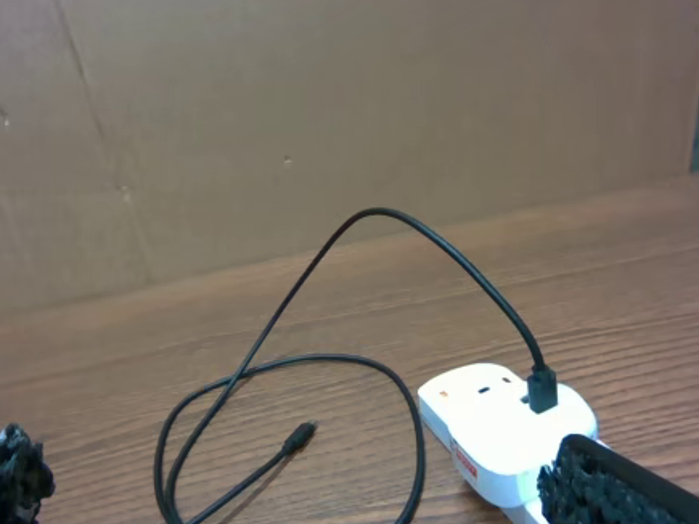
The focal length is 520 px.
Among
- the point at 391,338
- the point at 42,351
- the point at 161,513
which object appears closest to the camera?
the point at 161,513

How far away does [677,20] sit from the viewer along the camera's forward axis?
58.9 cm

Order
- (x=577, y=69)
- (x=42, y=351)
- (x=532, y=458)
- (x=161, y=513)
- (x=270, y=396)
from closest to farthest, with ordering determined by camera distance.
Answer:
(x=532, y=458), (x=161, y=513), (x=270, y=396), (x=42, y=351), (x=577, y=69)

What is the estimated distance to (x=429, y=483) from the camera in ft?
1.007

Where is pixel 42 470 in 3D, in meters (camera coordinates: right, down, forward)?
(-0.056, 0.038, 0.090)

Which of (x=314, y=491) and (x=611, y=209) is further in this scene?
(x=611, y=209)

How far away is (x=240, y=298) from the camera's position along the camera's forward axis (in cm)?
55.3

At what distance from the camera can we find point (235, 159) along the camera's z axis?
585mm

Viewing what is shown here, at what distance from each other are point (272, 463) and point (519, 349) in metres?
0.203

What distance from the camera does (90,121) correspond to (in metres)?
0.549

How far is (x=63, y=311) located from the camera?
1.955ft

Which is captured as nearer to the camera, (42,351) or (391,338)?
(391,338)

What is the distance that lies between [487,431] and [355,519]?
9.2 cm

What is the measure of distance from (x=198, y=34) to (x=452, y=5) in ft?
0.869

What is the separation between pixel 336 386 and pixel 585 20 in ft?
1.545

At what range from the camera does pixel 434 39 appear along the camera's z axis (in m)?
0.563

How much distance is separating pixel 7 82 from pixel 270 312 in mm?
373

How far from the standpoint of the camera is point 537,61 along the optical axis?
1.924 ft

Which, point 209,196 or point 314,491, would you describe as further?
point 209,196

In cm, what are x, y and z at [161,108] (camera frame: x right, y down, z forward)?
(-20.6, -16.7, 55.4)

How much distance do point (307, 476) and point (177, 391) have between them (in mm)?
154

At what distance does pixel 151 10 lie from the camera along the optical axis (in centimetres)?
51.6

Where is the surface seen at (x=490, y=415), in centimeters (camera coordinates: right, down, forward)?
(7.2, 7.9, 27.4)
